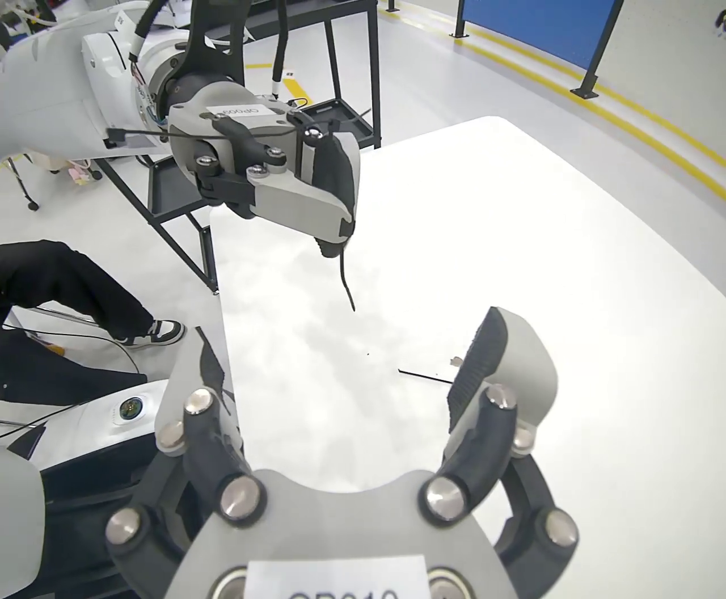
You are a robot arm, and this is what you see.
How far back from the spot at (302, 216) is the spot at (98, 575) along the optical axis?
Depth difference is 292 mm.
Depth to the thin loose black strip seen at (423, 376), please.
Around 286 mm.
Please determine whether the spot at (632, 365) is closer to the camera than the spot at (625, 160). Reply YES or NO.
YES
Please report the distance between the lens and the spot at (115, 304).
It's 719 mm away.
